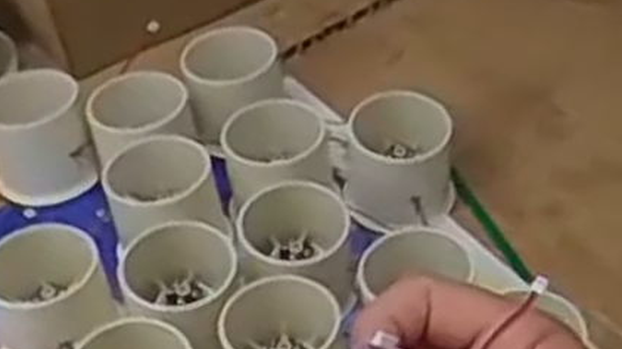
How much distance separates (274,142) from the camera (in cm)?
59.5

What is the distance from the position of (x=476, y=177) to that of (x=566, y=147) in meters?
0.06

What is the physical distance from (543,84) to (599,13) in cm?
8.6

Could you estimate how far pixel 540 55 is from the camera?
0.70m

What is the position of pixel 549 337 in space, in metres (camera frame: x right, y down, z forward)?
(0.072, 0.050, 0.348)

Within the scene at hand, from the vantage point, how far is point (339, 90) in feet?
2.27

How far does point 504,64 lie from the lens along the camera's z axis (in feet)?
2.25

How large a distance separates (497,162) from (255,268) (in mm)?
158

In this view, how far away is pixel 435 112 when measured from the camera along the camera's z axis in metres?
0.59

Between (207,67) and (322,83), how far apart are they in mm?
89

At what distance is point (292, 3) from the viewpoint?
74.6 centimetres

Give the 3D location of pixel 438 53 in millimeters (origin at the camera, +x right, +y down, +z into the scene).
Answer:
(76, -71, 691)

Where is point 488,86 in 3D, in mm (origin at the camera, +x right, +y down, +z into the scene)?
(103, -51, 671)

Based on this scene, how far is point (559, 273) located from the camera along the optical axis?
1.836 feet

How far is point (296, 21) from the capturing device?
0.73 metres

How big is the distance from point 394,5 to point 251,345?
0.973 ft

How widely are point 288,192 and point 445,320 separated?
209mm

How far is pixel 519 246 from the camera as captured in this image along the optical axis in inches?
22.52
